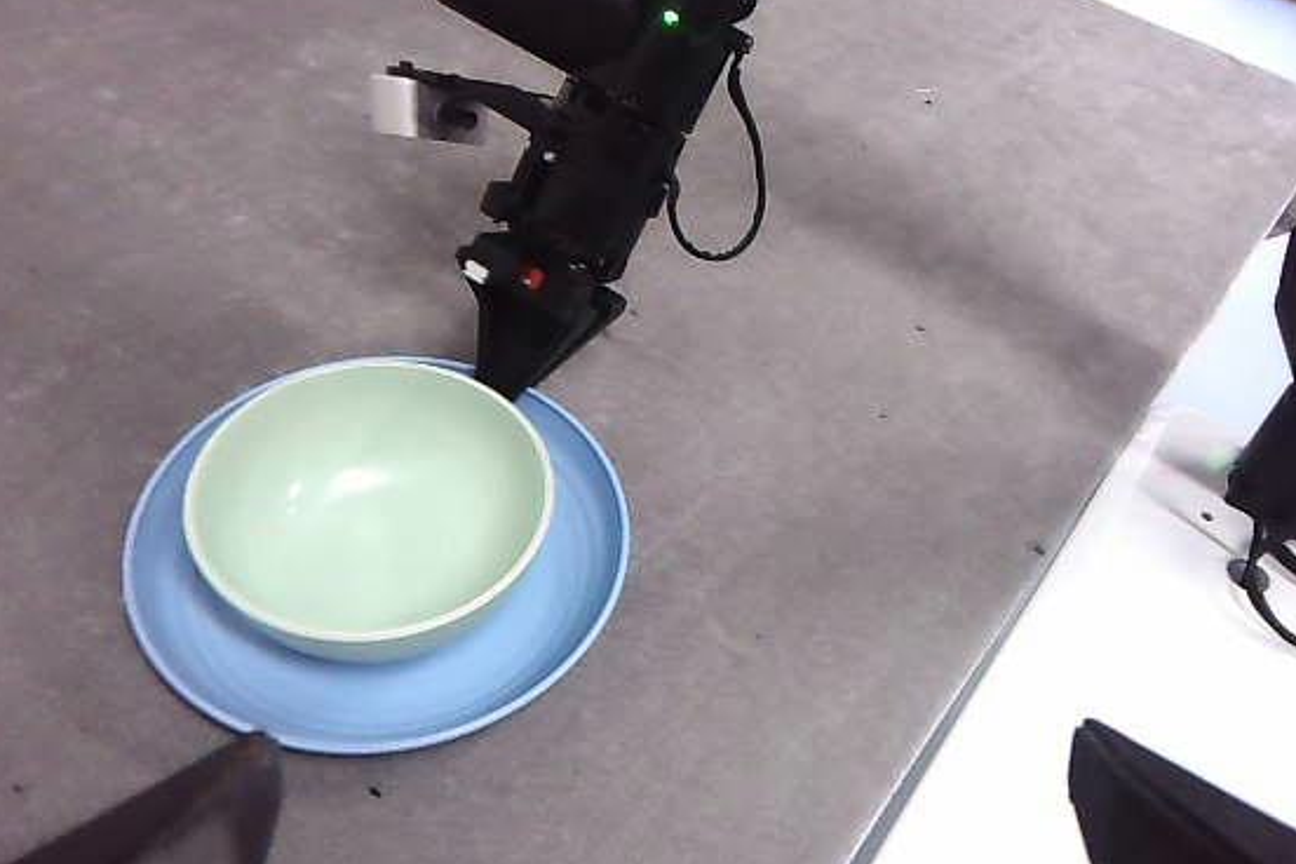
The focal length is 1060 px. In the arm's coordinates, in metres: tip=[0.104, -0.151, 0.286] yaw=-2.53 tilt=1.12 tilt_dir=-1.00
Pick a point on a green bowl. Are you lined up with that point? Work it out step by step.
Green bowl: pixel (369, 505)
Where the gripper would land if lowered straight down: below the image
Offset right in the image ≈ -0.120 m
Offset up in the image ≈ 0.266 m
Image right, in the arm's axes = (cos(yaw), sin(yaw)) = (cos(-2.53), sin(-2.53)) = (-0.819, -0.574)
Image up, in the arm's axes = (-sin(yaw), cos(yaw)) = (0.574, -0.819)
Move = offset right × image right + offset up × image up = -0.120 × (-0.819, -0.574) + 0.266 × (0.574, -0.819) = (0.251, -0.149) m
Goal = tip + move = (0.104, -0.151) + (0.251, -0.149) = (0.355, -0.300) m
Distance to move = √(0.251² + (-0.149)²) = 0.292 m
Lined up (within 0.02 m)? 0.292 ≥ 0.02, so no
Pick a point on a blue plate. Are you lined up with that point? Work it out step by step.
Blue plate: pixel (550, 630)
Where the gripper would land if lowered straight down: below the image
Offset right in the image ≈ -0.034 m
Offset up in the image ≈ 0.202 m
Image right, in the arm's axes = (cos(yaw), sin(yaw)) = (cos(-2.53), sin(-2.53)) = (-0.819, -0.574)
Image up, in the arm's axes = (-sin(yaw), cos(yaw)) = (0.574, -0.819)
Move = offset right × image right + offset up × image up = -0.034 × (-0.819, -0.574) + 0.202 × (0.574, -0.819) = (0.144, -0.146) m
Goal = tip + move = (0.104, -0.151) + (0.144, -0.146) = (0.248, -0.297) m
Distance to move = √(0.144² + (-0.146)²) = 0.205 m
Lined up (within 0.02 m)? 0.205 ≥ 0.02, so no
